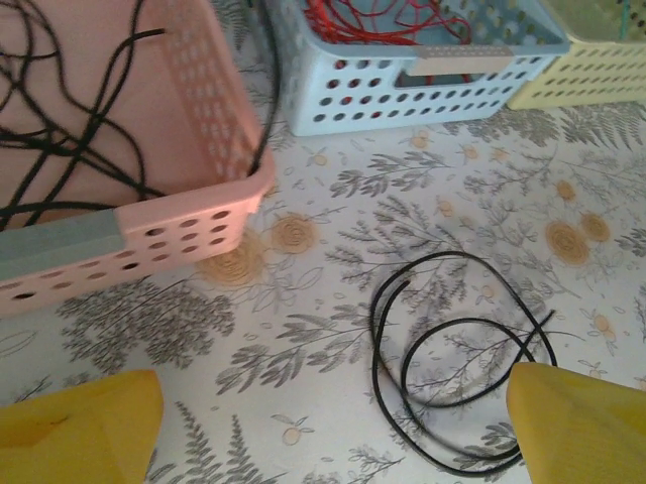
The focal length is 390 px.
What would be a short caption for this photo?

Sorting cables into colored baskets

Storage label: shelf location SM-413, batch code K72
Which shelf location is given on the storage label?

SM-413

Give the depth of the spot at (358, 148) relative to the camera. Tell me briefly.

I'd say 29.6 cm.

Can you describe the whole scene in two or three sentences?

Three plastic baskets in pink, light blue and pale yellow sit on a surface with a plant and flower pattern. The pink one holds black cables and the blue one holds red cables, while a loose black cable lies coiled on the surface. Two yellow gripper fingers show at the lower edges of the view.

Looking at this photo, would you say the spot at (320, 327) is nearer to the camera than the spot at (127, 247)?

no

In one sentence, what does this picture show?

It shows a robot gripper's view of a coiled black cable on a botanical-patterned surface, near plastic baskets that hold more cables.

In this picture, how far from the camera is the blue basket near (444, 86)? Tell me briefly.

Close to 27.7 cm.

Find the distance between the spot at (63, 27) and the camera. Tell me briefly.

Looks like 26.8 cm.

